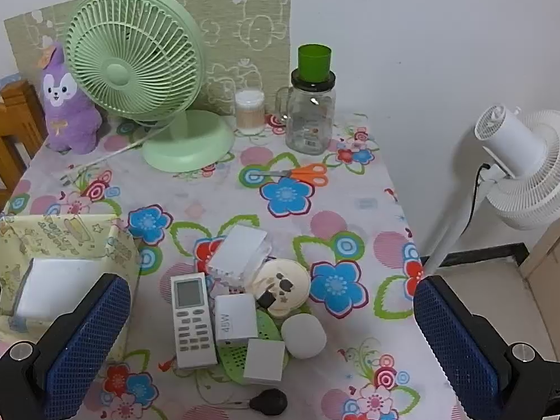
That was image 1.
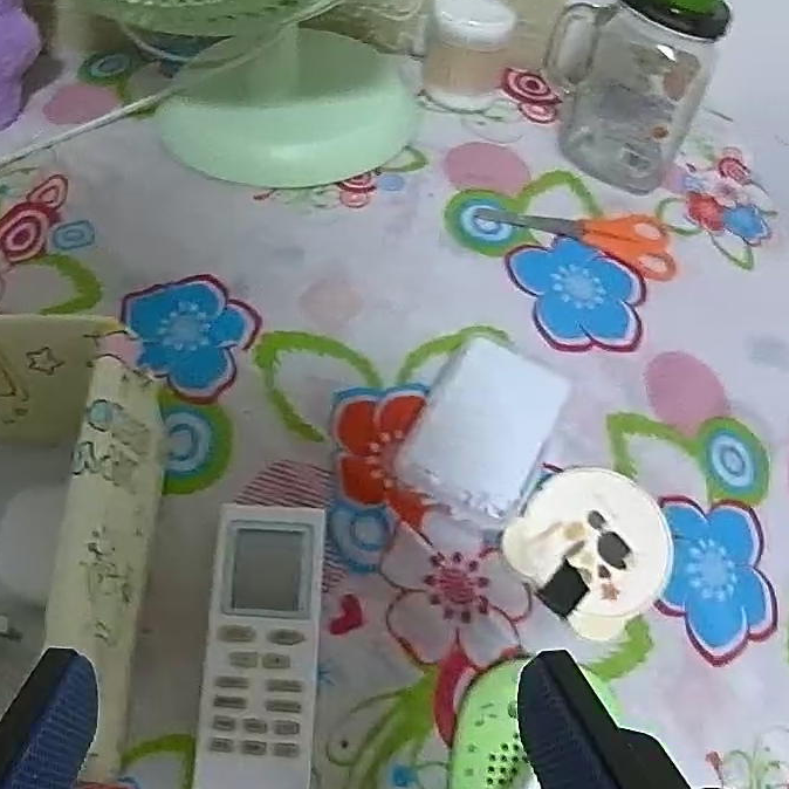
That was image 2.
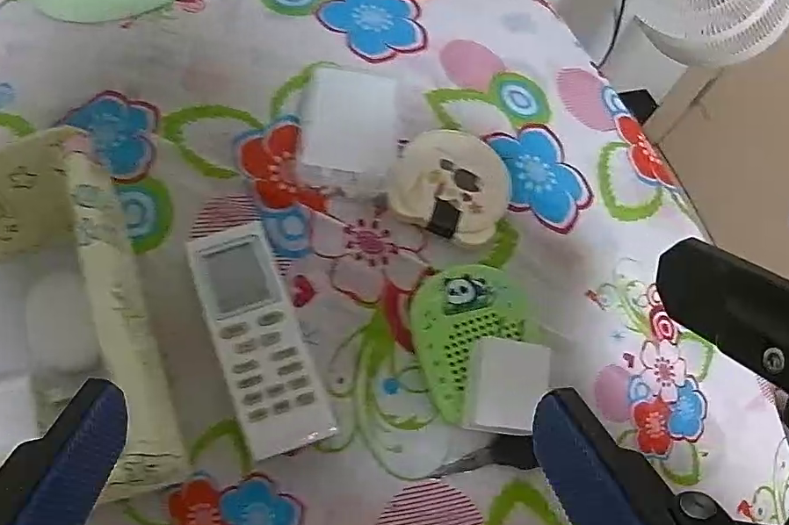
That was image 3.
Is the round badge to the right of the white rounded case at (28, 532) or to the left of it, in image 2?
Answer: Right.
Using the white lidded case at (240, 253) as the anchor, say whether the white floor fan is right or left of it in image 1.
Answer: Right.
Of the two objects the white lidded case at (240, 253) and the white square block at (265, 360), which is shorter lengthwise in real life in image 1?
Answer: The white square block.
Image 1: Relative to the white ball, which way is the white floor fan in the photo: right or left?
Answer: Right.
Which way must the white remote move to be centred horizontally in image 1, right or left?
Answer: Right.
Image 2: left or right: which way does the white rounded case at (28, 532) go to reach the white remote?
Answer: Right.
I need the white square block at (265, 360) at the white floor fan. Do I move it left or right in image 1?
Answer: Right.
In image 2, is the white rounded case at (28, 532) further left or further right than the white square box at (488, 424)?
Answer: Left.
